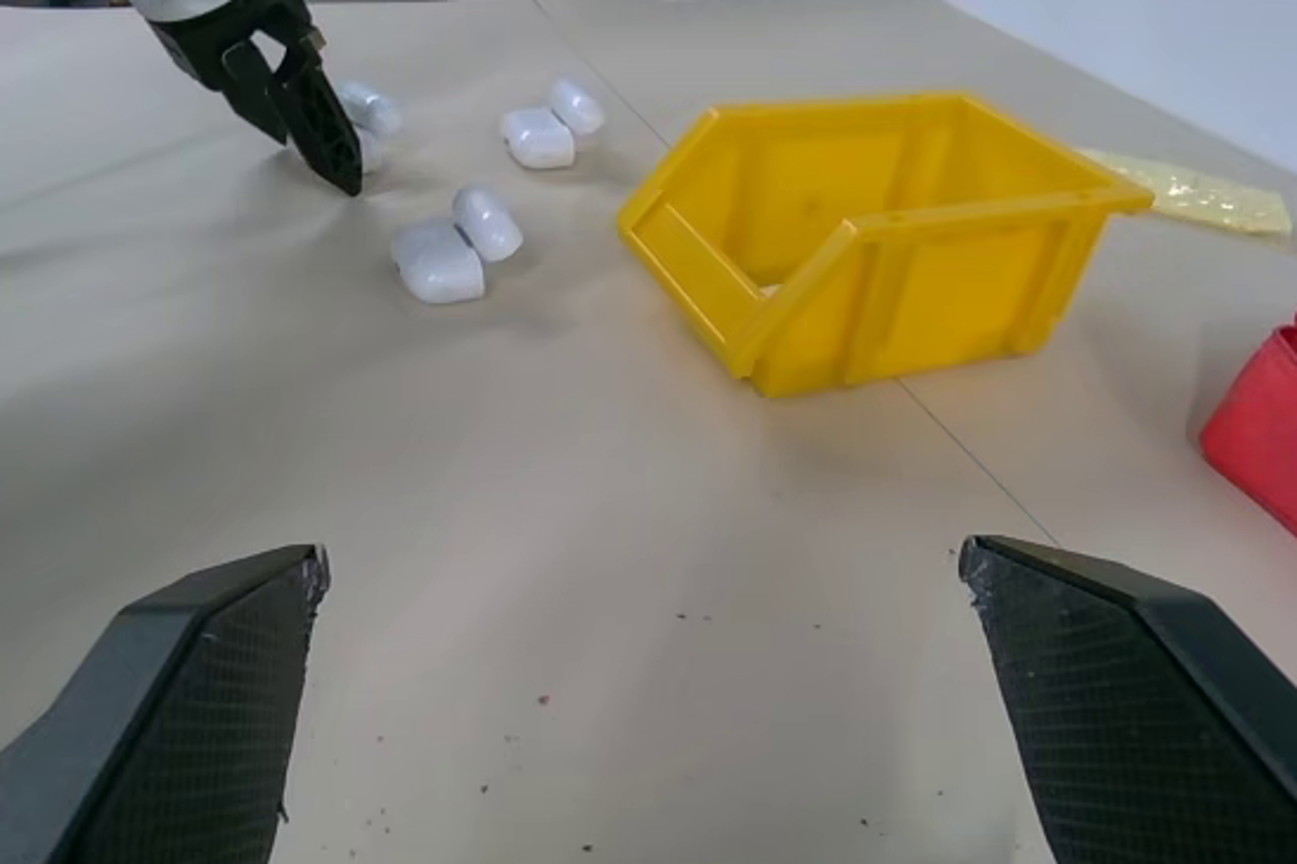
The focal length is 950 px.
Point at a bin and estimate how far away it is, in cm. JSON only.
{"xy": [879, 228], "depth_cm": 33.7}
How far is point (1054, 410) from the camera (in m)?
0.397
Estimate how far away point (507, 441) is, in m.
0.355
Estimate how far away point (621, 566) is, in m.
0.312
